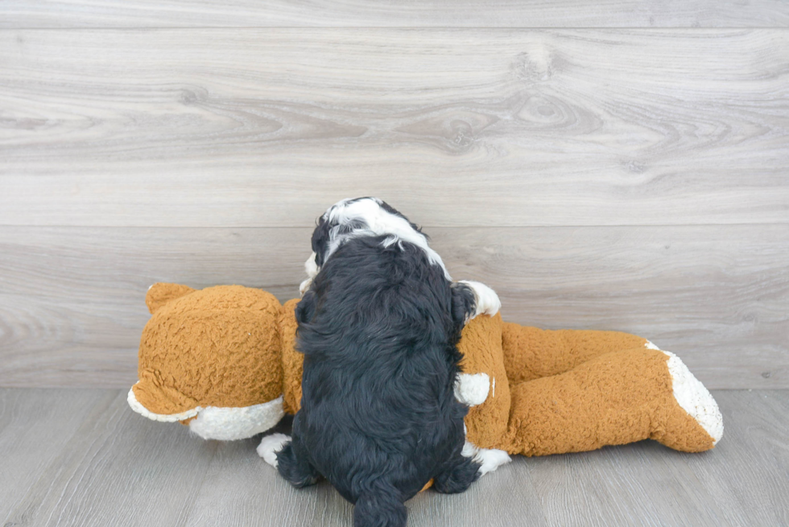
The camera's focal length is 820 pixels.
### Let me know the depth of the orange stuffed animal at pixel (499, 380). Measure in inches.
32.5 in.

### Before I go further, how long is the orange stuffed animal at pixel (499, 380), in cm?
About 58.0 cm, I think.

